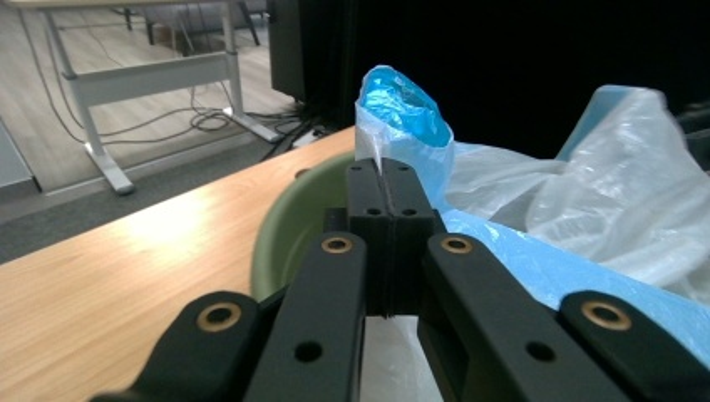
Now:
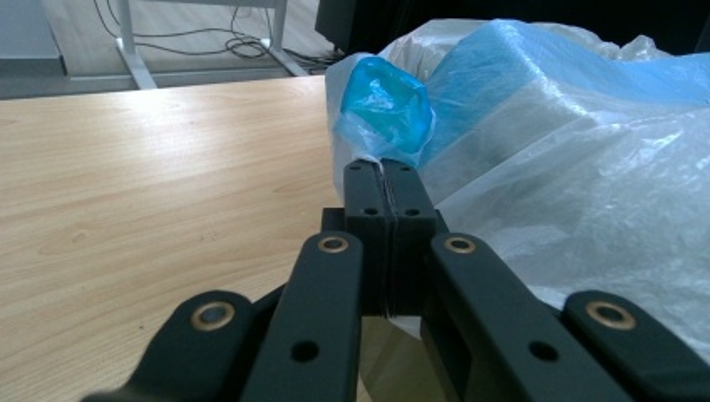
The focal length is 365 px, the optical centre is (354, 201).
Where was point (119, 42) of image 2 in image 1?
[88, 147]
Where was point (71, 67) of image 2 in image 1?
[45, 183]
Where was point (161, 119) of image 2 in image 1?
[113, 256]
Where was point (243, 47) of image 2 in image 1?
[208, 121]
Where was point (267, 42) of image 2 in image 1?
[229, 111]
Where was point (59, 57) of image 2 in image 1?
[31, 178]
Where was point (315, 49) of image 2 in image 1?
[277, 105]
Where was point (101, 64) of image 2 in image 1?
[74, 172]
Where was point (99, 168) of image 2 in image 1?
[56, 328]
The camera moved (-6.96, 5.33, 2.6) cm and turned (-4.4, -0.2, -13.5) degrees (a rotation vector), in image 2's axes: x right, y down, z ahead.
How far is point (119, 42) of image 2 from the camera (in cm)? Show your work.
Match in image 1: (88, 147)
Lens distortion: small
With the camera's turn undone = (88, 147) rotated by (4.4, 0.2, 13.5) degrees = (108, 56)
Shift in y = 56 - 42 = 14 px
Pixels from centre = 56 - 201 = -145 px
Depth = (focal length × move down - pixels from centre × move ahead) / shift = (365 × 5.33 - (-145) × 2.6) / 14 = (1945.45 - (-377)) / 14 = 2322.45 / 14 = 165.9 cm
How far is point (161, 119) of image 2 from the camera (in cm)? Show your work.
Match in image 1: (113, 256)
Lens distortion: small
With the camera's turn undone = (113, 256) rotated by (4.4, 0.2, 13.5) degrees = (113, 171)
Shift in y = 171 - 119 = 52 px
Pixels from centre = 171 - 201 = -30 px
Depth = (focal length × move down - pixels from centre × move ahead) / shift = (365 × 5.33 - (-30) × 2.6) / 52 = (1945.45 - (-78)) / 52 = 2023.45 / 52 = 38.9 cm
